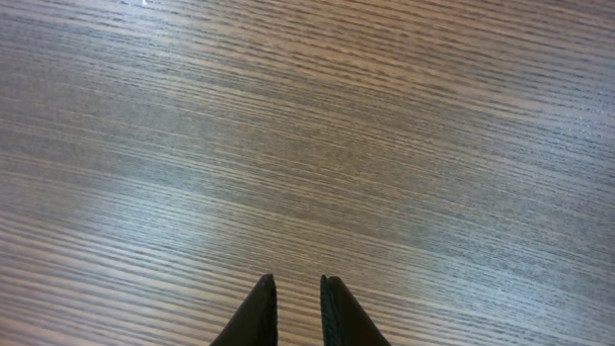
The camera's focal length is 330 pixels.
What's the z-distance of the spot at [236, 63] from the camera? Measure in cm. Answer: About 16.6 cm
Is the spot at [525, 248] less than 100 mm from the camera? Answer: No
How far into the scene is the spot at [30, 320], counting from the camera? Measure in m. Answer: About 0.239 m
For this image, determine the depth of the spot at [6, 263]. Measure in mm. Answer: About 223 mm
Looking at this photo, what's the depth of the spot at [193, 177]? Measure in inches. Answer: About 7.5 in
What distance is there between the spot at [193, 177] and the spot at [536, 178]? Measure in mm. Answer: About 188 mm
